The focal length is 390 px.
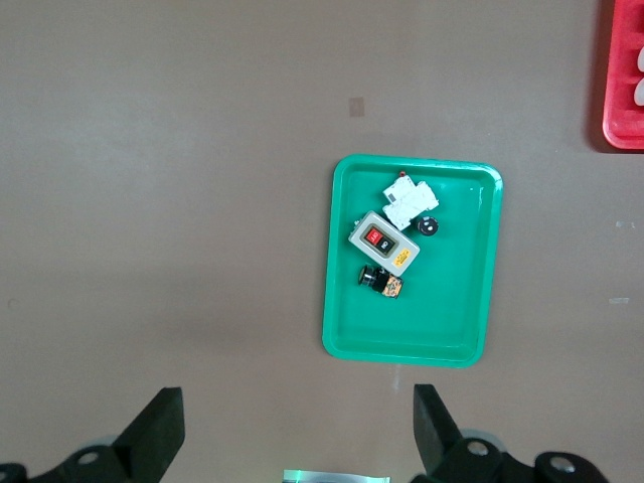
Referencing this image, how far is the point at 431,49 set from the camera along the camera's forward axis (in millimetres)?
601

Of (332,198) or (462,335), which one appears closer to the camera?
(332,198)

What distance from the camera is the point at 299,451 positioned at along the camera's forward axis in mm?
691

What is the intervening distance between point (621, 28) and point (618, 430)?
0.65 meters

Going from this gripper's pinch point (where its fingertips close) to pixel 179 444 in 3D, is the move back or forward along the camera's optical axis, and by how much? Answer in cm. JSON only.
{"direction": "back", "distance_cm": 2.0}

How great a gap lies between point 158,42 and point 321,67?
0.26 metres

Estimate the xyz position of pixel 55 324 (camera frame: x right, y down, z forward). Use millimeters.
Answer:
(-470, 137, 674)

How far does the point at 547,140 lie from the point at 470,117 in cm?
12.9

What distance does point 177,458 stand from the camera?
700mm

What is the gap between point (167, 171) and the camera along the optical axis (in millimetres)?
635

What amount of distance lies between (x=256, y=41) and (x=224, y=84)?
8.1 centimetres

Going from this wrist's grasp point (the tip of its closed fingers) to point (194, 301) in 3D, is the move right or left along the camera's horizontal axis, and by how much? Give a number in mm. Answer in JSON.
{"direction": "left", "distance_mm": 211}

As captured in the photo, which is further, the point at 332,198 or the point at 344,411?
the point at 344,411

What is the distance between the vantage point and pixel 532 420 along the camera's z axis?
672 millimetres

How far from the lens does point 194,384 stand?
0.68 meters

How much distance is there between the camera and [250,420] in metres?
0.69

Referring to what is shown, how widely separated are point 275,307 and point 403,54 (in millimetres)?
454

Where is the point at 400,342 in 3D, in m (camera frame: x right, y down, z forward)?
(0.128, 0.163, 0.658)

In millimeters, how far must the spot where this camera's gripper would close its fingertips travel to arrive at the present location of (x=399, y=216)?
465

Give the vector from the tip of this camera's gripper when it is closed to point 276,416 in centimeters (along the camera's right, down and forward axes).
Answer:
(-7.6, 23.7, 51.9)

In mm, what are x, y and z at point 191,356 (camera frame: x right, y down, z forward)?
(-232, 192, 674)

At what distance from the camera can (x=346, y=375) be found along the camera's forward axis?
67.0cm

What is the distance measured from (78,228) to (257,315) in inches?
13.11

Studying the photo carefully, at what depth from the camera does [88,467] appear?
0.10 meters
